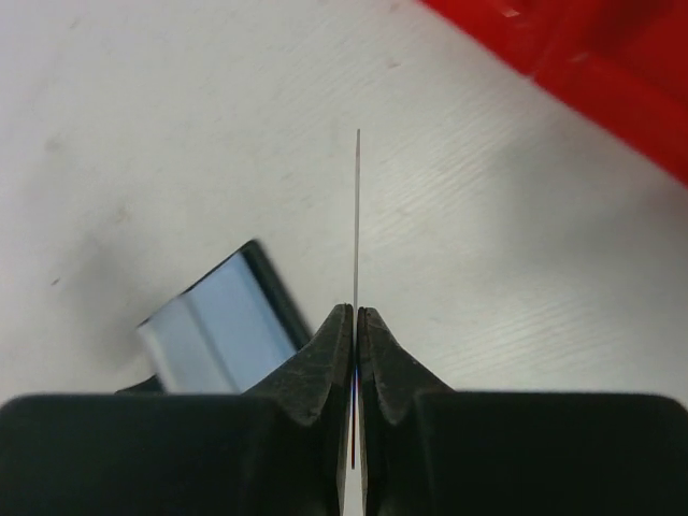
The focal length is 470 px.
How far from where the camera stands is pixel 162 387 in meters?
0.41

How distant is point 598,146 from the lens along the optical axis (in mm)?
225

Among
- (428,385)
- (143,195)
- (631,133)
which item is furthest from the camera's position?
(143,195)

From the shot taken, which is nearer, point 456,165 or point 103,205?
point 456,165

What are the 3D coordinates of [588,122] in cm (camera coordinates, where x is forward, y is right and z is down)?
(22.5, 12.1, -6.7)

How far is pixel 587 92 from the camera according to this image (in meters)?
0.19

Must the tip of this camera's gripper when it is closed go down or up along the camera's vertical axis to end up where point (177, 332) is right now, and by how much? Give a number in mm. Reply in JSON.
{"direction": "down", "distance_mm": 42}

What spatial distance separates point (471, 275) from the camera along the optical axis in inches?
10.55

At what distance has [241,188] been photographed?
0.33 meters

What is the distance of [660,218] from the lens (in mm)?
219

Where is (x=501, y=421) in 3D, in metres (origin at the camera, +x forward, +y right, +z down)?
(0.032, 0.011, 0.011)

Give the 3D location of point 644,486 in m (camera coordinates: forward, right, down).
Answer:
(0.029, 0.019, 0.015)

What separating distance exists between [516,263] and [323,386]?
200 mm

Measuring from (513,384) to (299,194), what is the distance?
0.584 ft

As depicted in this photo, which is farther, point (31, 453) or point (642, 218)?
point (642, 218)

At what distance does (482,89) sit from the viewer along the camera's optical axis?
24.5cm

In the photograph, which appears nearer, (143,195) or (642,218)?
(642,218)

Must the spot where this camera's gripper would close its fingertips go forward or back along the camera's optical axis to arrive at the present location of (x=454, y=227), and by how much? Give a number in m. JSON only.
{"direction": "forward", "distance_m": 0.118}

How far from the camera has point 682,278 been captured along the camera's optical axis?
0.720 feet

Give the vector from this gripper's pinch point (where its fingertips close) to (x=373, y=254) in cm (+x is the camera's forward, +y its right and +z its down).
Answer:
(14.5, 1.6, -2.0)

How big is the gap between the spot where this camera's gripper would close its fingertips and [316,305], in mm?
174

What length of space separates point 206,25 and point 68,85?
0.15 m

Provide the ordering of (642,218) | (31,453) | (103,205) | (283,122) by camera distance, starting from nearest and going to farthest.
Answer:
(31,453)
(642,218)
(283,122)
(103,205)

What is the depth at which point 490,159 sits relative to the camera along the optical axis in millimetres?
250

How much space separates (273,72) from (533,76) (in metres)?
0.17

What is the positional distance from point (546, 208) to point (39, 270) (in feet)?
1.51

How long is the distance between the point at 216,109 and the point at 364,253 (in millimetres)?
146
